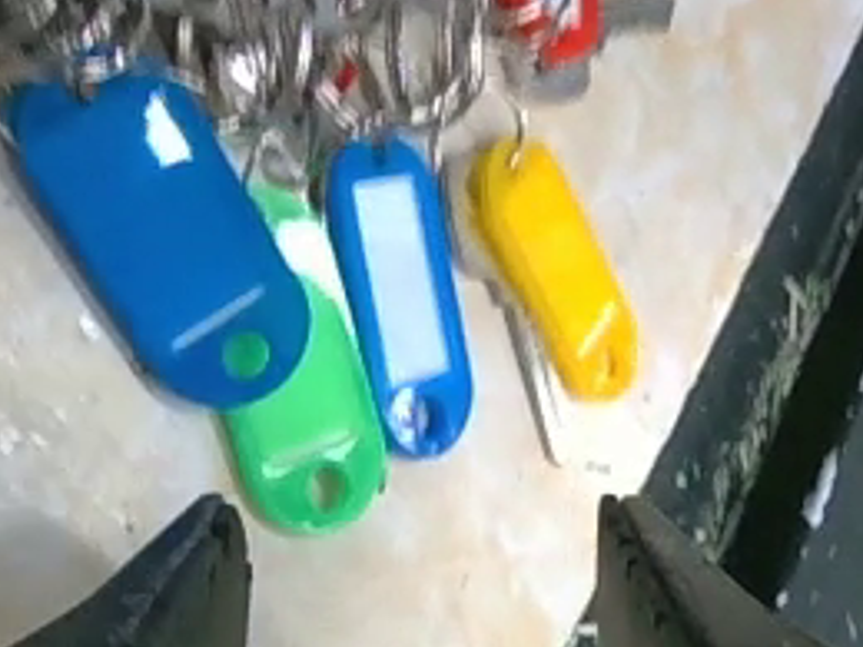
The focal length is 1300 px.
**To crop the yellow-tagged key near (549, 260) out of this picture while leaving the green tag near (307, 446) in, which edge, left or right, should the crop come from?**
right

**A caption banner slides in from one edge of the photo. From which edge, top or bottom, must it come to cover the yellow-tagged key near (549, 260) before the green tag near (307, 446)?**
top

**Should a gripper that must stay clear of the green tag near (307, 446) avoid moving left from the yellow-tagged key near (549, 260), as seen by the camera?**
yes

